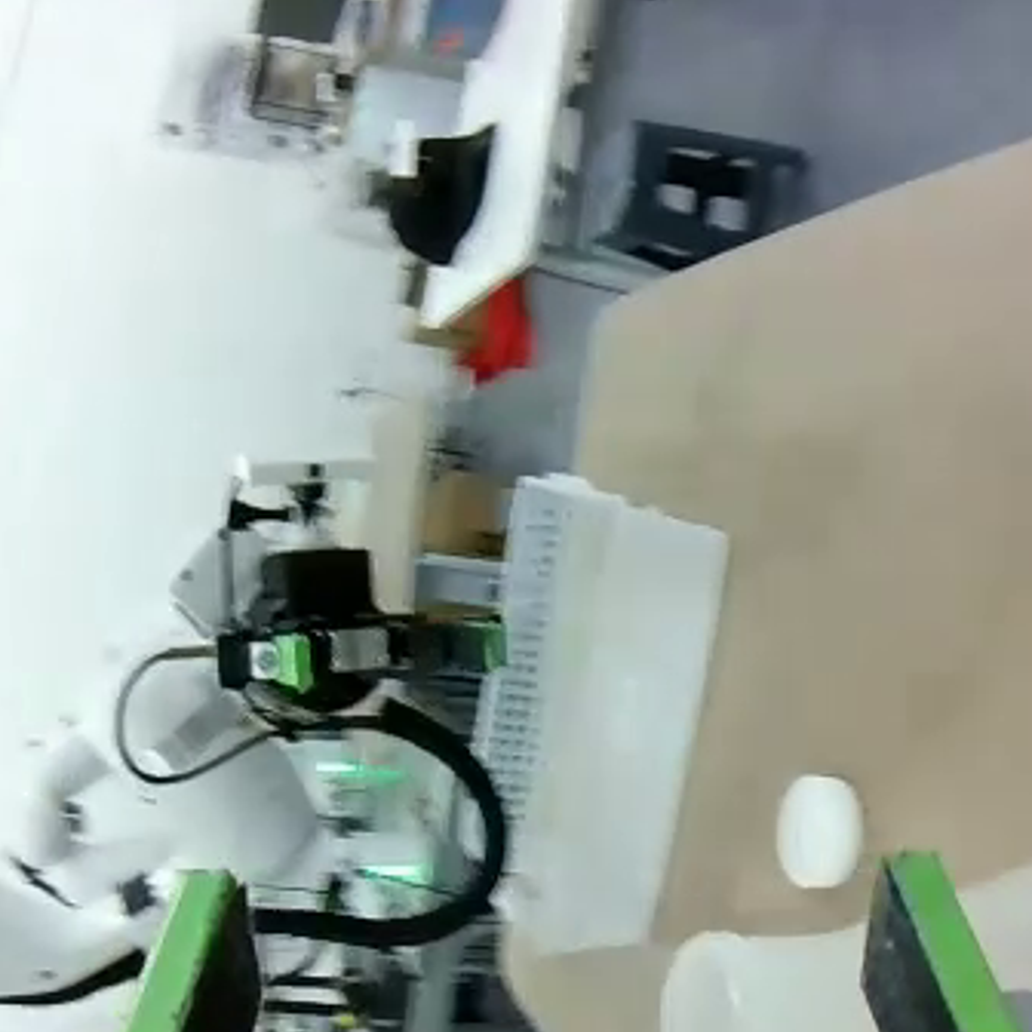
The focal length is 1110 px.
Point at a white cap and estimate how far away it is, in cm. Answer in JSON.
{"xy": [824, 806], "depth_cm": 50.5}
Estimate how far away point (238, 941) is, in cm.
12.9
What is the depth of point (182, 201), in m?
3.805
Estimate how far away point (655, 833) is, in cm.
67.0
